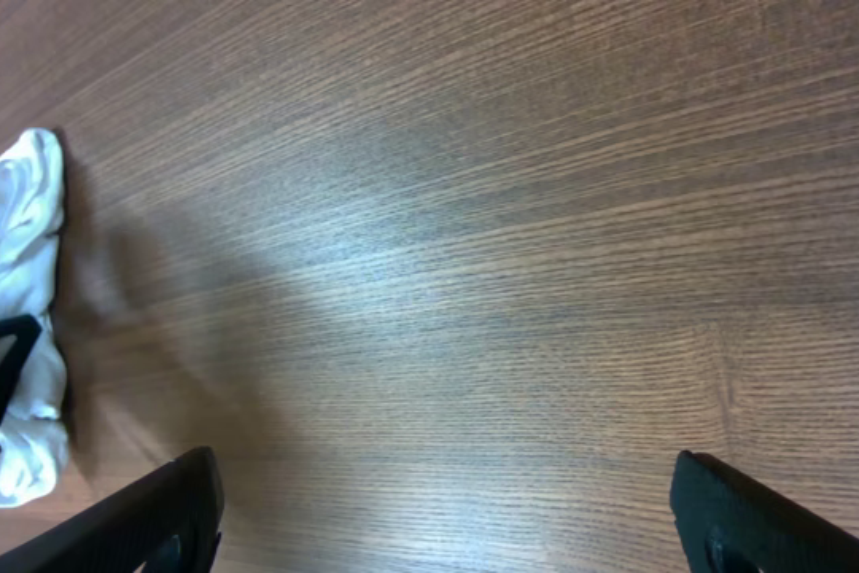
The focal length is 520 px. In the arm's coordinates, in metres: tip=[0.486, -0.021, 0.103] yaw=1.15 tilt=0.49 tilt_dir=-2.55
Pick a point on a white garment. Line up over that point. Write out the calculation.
White garment: pixel (8, 199)
Where the gripper would land: (582, 331)
Error right in the picture ≈ -0.355 m
Error up in the picture ≈ 0.047 m
Picture right, in the arm's axes = (cos(yaw), sin(yaw)) = (cos(1.15), sin(1.15)) = (0.408, 0.913)
Picture up, in the arm's axes = (-sin(yaw), cos(yaw)) = (-0.913, 0.408)
Move = error right × picture right + error up × picture up = -0.355 × (0.408, 0.913) + 0.047 × (-0.913, 0.408) = (-0.188, -0.305) m
Target = tip + move = (0.486, -0.021) + (-0.188, -0.305) = (0.298, -0.326) m
Length of the move = √((-0.188)² + (-0.305)²) = 0.358 m
Lined up before the move (within 0.02 m)? 0.358 ≥ 0.02, so no
